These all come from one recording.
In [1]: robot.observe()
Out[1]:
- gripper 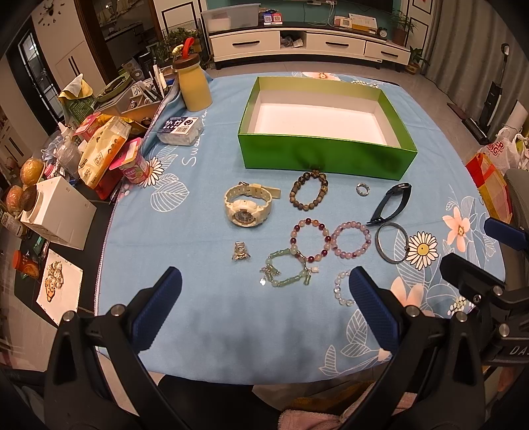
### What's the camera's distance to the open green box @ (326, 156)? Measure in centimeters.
The open green box @ (326, 156) lies at roughly 28.5 centimetres from the camera.

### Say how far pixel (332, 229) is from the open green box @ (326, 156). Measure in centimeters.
The Euclidean distance from pixel (332, 229) to the open green box @ (326, 156) measures 10.8 centimetres.

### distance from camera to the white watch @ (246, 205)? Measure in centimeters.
The white watch @ (246, 205) appears at a camera distance of 25.1 centimetres.

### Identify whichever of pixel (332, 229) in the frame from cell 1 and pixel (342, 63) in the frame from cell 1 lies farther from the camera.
Checking pixel (332, 229) in the frame from cell 1 against pixel (342, 63) in the frame from cell 1, the farther from the camera turns out to be pixel (342, 63) in the frame from cell 1.

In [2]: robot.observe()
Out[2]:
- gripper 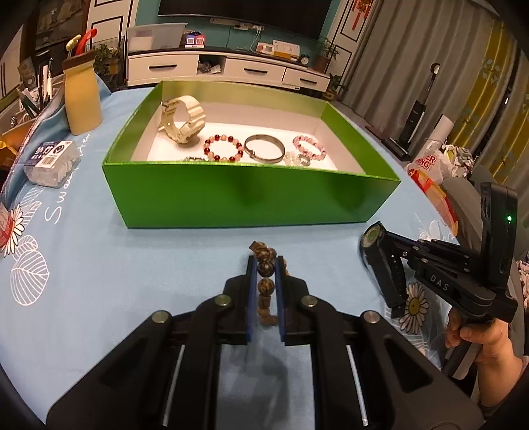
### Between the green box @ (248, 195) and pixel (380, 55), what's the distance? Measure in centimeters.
As the crow flies, the green box @ (248, 195) to pixel (380, 55) is 282.8 centimetres.

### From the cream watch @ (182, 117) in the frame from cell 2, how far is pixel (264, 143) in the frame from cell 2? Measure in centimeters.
Taking depth into account, the cream watch @ (182, 117) in the frame from cell 2 and pixel (264, 143) in the frame from cell 2 are 13.9 centimetres apart.

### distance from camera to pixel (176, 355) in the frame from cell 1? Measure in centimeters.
Relative to the camera, pixel (176, 355) in the frame from cell 1 sits at a depth of 19.5 centimetres.

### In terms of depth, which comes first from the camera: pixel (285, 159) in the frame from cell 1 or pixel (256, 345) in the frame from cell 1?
Of the two, pixel (285, 159) in the frame from cell 1 and pixel (256, 345) in the frame from cell 1, the one nearest the camera is pixel (256, 345) in the frame from cell 1.

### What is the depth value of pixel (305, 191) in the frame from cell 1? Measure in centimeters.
The camera sees pixel (305, 191) in the frame from cell 1 at a depth of 30.3 centimetres.

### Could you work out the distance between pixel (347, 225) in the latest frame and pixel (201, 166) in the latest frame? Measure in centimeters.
The estimated distance from pixel (201, 166) in the latest frame to pixel (347, 225) in the latest frame is 18.2 centimetres.

